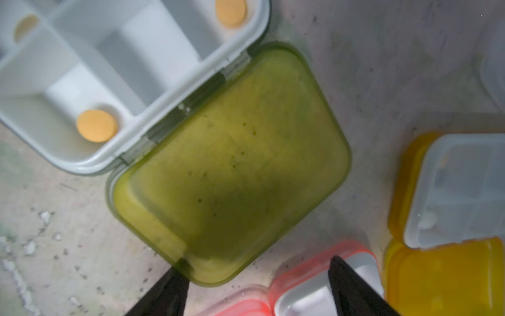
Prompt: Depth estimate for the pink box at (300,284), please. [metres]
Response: 0.103 m

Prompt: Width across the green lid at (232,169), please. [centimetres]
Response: 7.8 cm

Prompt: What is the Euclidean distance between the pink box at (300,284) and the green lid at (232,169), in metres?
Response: 0.074 m

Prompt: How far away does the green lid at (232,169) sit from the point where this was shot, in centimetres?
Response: 8.8 cm

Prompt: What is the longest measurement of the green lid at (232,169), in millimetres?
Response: 114 mm

